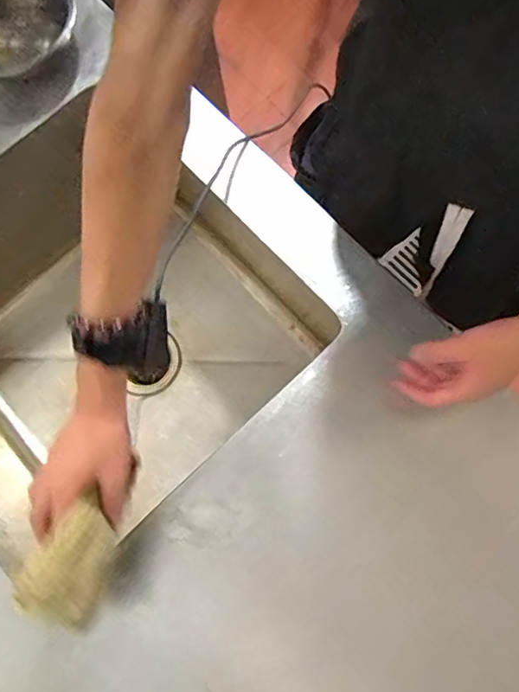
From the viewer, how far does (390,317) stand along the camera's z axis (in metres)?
0.606

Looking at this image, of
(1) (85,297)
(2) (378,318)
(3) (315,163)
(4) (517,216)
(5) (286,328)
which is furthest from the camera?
(5) (286,328)

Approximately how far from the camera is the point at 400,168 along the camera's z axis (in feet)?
1.853

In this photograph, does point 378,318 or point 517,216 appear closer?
point 517,216

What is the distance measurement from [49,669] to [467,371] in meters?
0.511

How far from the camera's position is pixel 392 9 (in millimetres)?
421

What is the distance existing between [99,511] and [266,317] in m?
0.460

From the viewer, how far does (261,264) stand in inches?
35.19

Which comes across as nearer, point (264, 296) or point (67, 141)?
point (67, 141)

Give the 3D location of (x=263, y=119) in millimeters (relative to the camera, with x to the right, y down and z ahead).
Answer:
(9, -348, 823)

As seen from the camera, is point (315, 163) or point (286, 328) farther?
point (286, 328)

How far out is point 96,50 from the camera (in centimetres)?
73.8

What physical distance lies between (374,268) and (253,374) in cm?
32.3

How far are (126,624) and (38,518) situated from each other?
0.508 feet

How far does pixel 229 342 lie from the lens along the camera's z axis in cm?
87.8

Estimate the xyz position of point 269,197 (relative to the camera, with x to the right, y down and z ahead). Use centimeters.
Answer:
(1.4, -18.0, 64.8)

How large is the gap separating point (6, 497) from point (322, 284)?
1.911ft

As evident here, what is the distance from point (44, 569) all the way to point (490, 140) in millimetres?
536

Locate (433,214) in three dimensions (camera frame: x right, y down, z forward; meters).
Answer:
(0.196, -0.149, 0.588)

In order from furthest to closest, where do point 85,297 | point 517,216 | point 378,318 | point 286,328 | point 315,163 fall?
point 286,328
point 315,163
point 378,318
point 517,216
point 85,297

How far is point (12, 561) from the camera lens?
25.43 inches

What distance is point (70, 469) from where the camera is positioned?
0.504 metres

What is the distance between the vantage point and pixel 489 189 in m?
0.515
